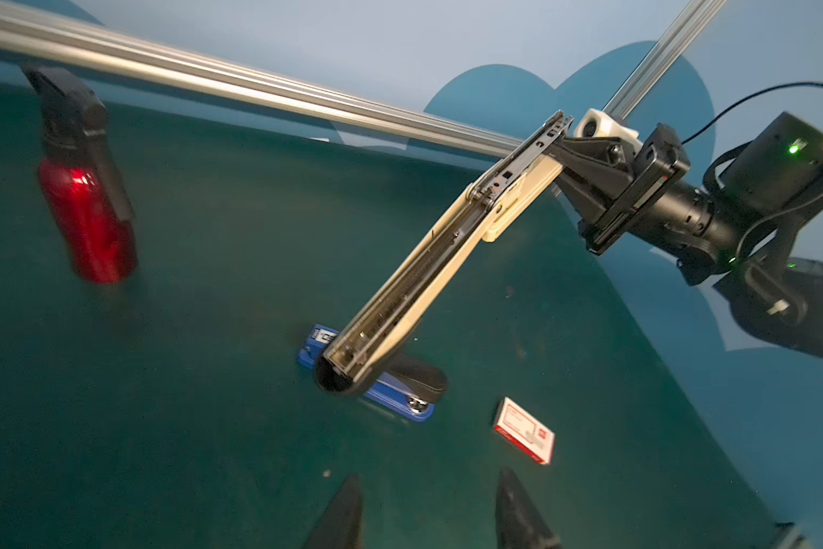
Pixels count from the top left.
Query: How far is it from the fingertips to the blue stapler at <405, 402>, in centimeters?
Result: 28
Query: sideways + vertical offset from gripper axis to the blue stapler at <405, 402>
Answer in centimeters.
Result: 2 left, then 18 down
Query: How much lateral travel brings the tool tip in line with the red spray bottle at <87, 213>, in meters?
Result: 0.25 left
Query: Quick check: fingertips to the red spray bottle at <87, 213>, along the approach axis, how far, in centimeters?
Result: 20
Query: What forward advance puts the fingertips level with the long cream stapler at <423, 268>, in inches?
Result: 5
